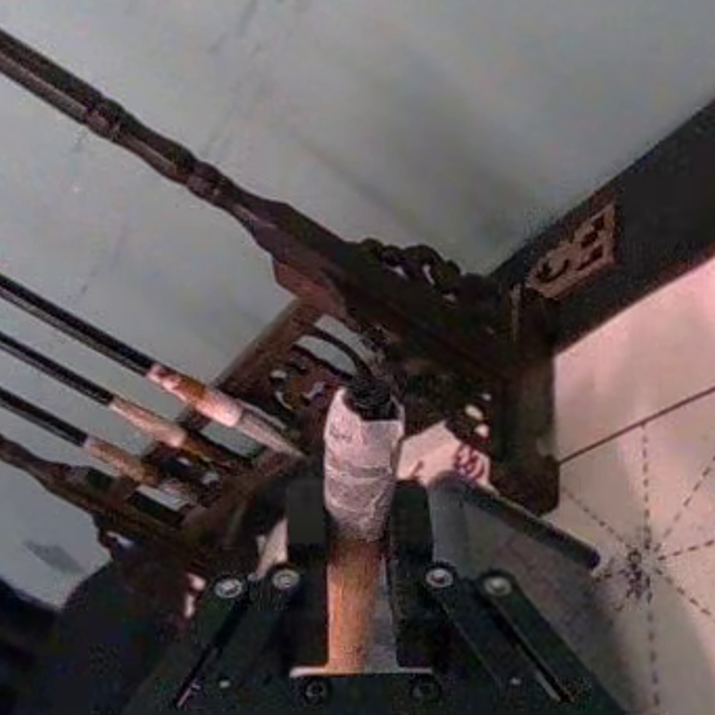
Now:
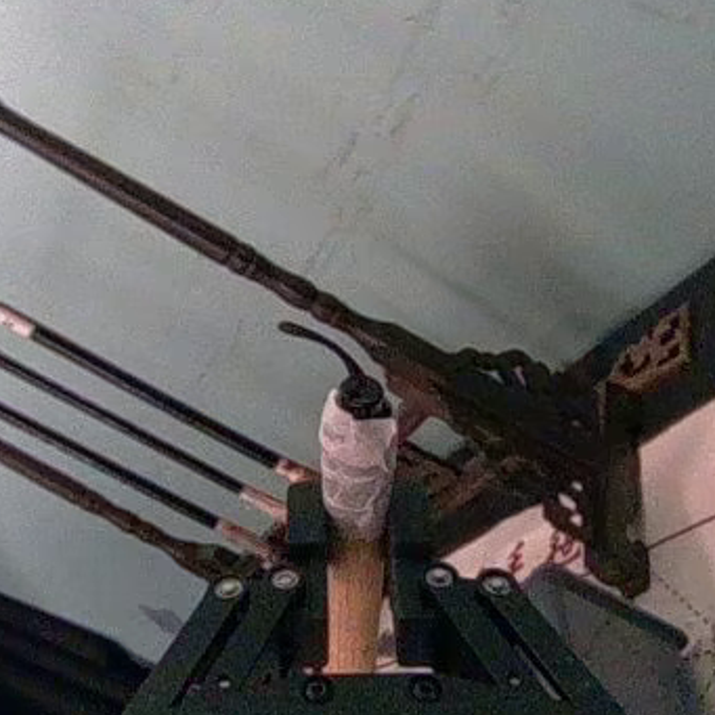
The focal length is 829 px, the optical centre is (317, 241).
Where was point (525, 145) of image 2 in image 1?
[446, 17]
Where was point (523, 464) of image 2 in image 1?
[425, 368]
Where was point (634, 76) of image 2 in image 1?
out of view
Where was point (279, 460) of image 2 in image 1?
[152, 365]
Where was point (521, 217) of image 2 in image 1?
[437, 104]
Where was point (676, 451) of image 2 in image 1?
[594, 359]
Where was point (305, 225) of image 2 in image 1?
[197, 109]
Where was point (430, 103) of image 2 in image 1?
out of view
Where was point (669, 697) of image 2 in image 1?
[575, 622]
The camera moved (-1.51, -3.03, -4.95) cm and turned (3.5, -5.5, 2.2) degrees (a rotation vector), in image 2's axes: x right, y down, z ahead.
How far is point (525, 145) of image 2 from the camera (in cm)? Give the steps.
Match in image 1: (446, 17)
Lens distortion: small
Without the rotation = (446, 17) rotated by (-3.5, 5.5, -2.2) degrees = (519, 60)
Shift in y = 60 - 145 = -85 px
Pixels from centre = 60 - 241 = -181 px
Depth = (focal length * move down - pixels from centre * move ahead) / shift = (829 * (-3.03) - (-181) * (-4.95)) / (-85) = (-2511.87 - 895.95) / (-85) = -3407.82 / (-85) = 40.1 cm
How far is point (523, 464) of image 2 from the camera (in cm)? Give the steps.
Match in image 1: (425, 368)
Lens distortion: small
Without the rotation = (425, 368) rotated by (-3.5, 5.5, -2.2) degrees = (515, 417)
Shift in y = 417 - 464 = -47 px
Pixels from centre = 417 - 241 = 176 px
Depth = (focal length * move down - pixels from centre * move ahead) / shift = (829 * (-3.03) - 176 * (-4.95)) / (-47) = (-2511.87 - (-871.2)) / (-47) = -1640.67 / (-47) = 34.9 cm
